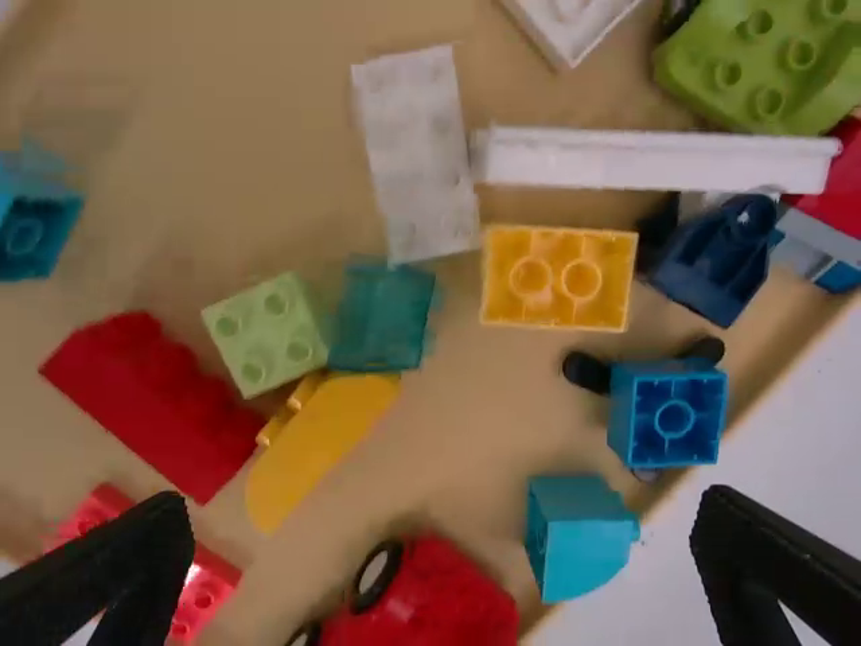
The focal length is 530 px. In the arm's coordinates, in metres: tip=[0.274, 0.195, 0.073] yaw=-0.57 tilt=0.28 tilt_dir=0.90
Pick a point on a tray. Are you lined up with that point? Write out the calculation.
Tray: at (471, 419)
Where the gripper would land: (435, 371)
Error right in the image ≈ 0.014 m
Error up in the image ≈ -0.020 m
Image right, in the arm's axes = (cos(yaw), sin(yaw)) = (cos(-0.57), sin(-0.57)) = (0.842, -0.540)
Image up, in the arm's axes = (-sin(yaw), cos(yaw)) = (0.540, 0.842)
Move = error right × image right + error up × image up = 0.014 × (0.842, -0.540) + (-0.020) × (0.540, 0.842) = (0.001, -0.024) m
New position = tip + move = (0.274, 0.195) + (0.001, -0.024) = (0.275, 0.171) m
Length of the move = √(0.001² + (-0.024)²) = 0.024 m
Lined up (within 0.02 m)? 0.024 ≥ 0.02, so no
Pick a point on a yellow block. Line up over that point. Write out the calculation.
Yellow block: at (558, 279)
Where the gripper would land: (435, 371)
Error right in the image ≈ 0.039 m
Error up in the image ≈ 0.037 m
Image right, in the arm's axes = (cos(yaw), sin(yaw)) = (cos(-0.57), sin(-0.57)) = (0.842, -0.540)
Image up, in the arm's axes = (-sin(yaw), cos(yaw)) = (0.540, 0.842)
Move = error right × image right + error up × image up = 0.039 × (0.842, -0.540) + 0.037 × (0.540, 0.842) = (0.053, 0.010) m
New position = tip + move = (0.274, 0.195) + (0.053, 0.010) = (0.327, 0.205) m
Length of the move = √(0.053² + 0.010²) = 0.054 m
Lined up already (within 0.02 m)? 0.054 ≥ 0.02, so no
